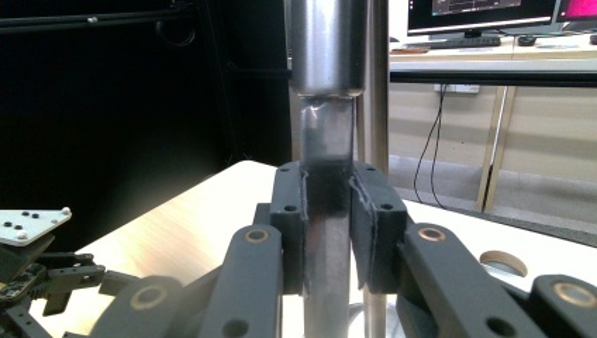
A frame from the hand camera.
[request] What is the distance between the camera and the stand pole at (379,106)?
a: 157 cm
b: 36 cm
c: 17 cm
d: 75 cm
[reply] c
[request] what depth is the steel shaft at (327,133) at
a: 9 cm
b: 20 cm
c: 88 cm
d: 41 cm
[reply] a
[request] the camera and the spot at pixel (80,237) more than 270 cm apart?
a: No
b: Yes
[reply] a
[request] The spot at pixel (416,154) and the steel shaft at (327,133): distance?
a: 103 cm
b: 158 cm
[reply] b
